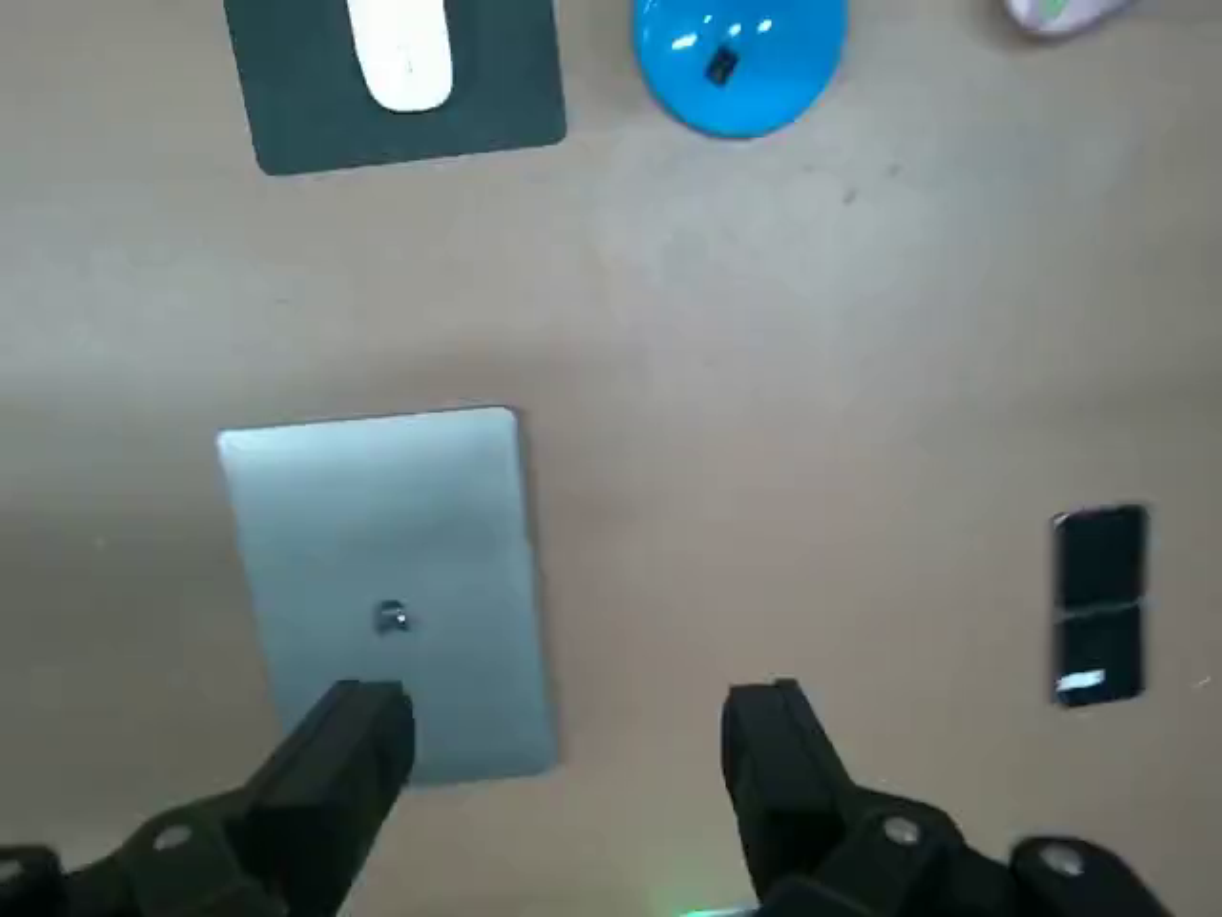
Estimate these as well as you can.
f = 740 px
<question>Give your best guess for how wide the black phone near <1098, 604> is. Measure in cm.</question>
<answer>Roughly 7.2 centimeters.</answer>
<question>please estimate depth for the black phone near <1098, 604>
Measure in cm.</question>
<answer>Depth: 59.0 centimeters.</answer>
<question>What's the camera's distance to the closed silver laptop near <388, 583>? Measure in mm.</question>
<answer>The closed silver laptop near <388, 583> sits about 550 millimeters away.</answer>
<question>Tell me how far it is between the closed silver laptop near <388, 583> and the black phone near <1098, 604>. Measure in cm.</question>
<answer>56.0 centimeters</answer>
